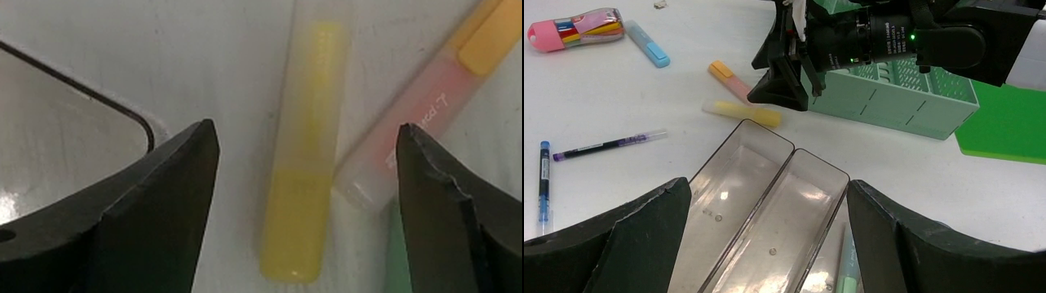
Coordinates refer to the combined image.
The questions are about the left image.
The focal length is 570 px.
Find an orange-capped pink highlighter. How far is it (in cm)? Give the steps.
Position in the image: (438, 99)
Edges: (412, 78), (455, 115)
Apparent span = sqrt((455 - 412)^2 + (115 - 78)^2) = 57 px
True span ≈ 2.4 cm
Distance = focal length * true span / apparent span = 570 * 2.4 / 57 = 24.0 cm
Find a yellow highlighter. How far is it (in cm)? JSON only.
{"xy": [305, 153], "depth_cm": 22.3}
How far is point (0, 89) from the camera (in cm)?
21.2
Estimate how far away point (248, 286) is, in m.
0.222
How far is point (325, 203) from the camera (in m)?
0.220
